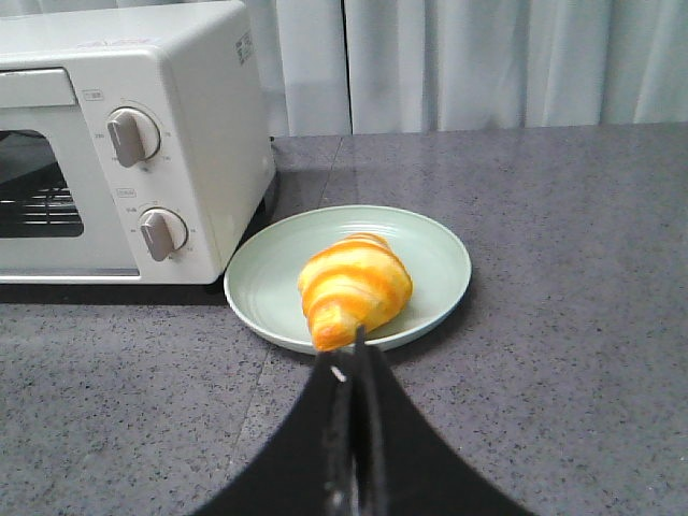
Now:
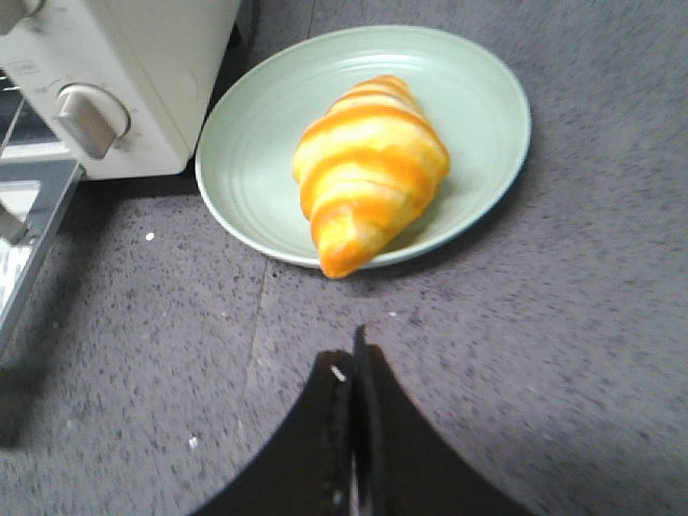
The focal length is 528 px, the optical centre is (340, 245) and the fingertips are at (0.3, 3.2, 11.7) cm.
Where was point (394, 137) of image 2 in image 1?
[373, 261]
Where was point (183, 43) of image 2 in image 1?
[232, 196]
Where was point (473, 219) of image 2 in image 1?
[427, 327]
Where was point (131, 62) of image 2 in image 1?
[201, 199]
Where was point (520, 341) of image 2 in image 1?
[456, 416]
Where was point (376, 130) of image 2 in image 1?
[362, 256]
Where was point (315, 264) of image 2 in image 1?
[307, 347]
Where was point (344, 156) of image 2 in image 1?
[338, 270]
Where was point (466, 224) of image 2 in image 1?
[421, 329]
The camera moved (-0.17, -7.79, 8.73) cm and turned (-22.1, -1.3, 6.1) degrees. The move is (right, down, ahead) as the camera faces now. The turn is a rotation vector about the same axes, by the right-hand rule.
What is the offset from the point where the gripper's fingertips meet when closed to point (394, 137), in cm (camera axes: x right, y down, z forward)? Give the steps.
Match in image 1: (373, 261)
Lens distortion: small
Without the rotation = (373, 261) rotated by (22.1, 1.3, -6.1) degrees = (378, 45)
Disparity in y = 45 - 137 = -92 px
Pixels from centre = 45 - 245 = -200 px
Depth = (focal length × move down - pixels from centre × move ahead) / disparity = (528 × (-7.79) - (-200) × 8.73) / (-92) = (-4113.12 - (-1746)) / (-92) = -2367.12 / (-92) = 25.7 cm
Right of the camera = (x - centre x) × depth / focal length = (394 - 340) × 25.7 / 528 = 2.6 cm
Down from the camera = (y - centre y) × depth / focal length = (137 - 245) × 25.7 / 528 = -5.3 cm
Offset = (right, down, depth) - fingertips = (2.6, -5.3, 25.7) - (0.3, 3.2, 11.7) = (2.3, -8.5, 14.0) cm
If I closed now, would that point be between the fingertips? no
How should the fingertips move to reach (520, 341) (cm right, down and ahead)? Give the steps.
Match in image 1: (456, 416)
Lens distortion: small
Without the rotation = (456, 416) rotated by (22.1, 1.3, -6.1) degrees = (470, 194)
Disparity in y = 194 - 341 = -147 px
Pixels from centre = 194 - 245 = -51 px
Depth = (focal length × move down - pixels from centre × move ahead) / disparity = (528 × (-7.79) - (-51) × 8.73) / (-147) = (-4113.12 - (-445.23)) / (-147) = -3667.89 / (-147) = 25.0 cm
Right of the camera = (x - centre x) × depth / focal length = (520 - 340) × 25.0 / 528 = 8.5 cm
Down from the camera = (y - centre y) × depth / focal length = (341 - 245) × 25.0 / 528 = 4.5 cm
Offset = (right, down, depth) - fingertips = (8.5, 4.5, 25.0) - (0.3, 3.2, 11.7) = (8.2, 1.3, 13.3) cm
If I closed now, would that point be between the fingertips? no
